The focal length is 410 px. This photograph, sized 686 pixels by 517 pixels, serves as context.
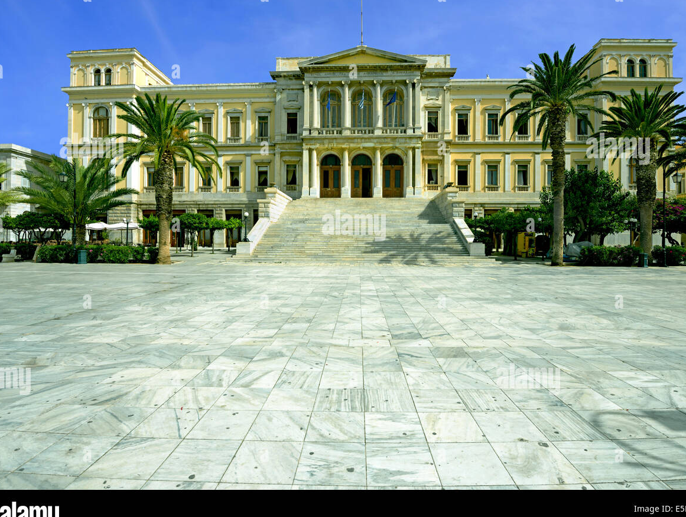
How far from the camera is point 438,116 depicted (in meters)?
41.6

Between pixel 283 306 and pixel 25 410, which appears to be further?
pixel 283 306

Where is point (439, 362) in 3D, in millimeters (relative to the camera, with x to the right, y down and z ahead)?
(1232, 1321, 5246)

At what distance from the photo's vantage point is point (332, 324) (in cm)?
746

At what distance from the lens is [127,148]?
23.6 m

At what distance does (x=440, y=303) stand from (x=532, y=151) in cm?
3810

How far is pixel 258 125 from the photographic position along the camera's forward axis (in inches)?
1731

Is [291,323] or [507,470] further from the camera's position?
[291,323]

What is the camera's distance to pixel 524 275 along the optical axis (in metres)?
17.2

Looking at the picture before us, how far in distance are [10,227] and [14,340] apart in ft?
121

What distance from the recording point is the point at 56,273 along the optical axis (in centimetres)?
1806

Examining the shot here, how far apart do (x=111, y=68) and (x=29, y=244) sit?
24.6 metres

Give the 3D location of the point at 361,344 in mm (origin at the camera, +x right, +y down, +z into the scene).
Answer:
(275, 1272, 6081)

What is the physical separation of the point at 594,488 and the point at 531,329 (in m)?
4.80

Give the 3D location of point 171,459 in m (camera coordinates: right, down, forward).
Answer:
(-1.20, 1.41, 2.95)

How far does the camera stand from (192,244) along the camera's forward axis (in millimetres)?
30206

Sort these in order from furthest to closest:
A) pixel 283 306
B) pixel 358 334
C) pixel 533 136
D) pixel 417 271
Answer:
pixel 533 136 → pixel 417 271 → pixel 283 306 → pixel 358 334

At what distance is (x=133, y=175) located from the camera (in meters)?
43.7

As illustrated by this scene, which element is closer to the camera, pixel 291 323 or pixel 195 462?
pixel 195 462

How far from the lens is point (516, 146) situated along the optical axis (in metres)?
41.9

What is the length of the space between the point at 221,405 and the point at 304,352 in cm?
187

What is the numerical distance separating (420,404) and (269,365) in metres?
2.02

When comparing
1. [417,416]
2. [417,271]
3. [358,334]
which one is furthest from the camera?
[417,271]
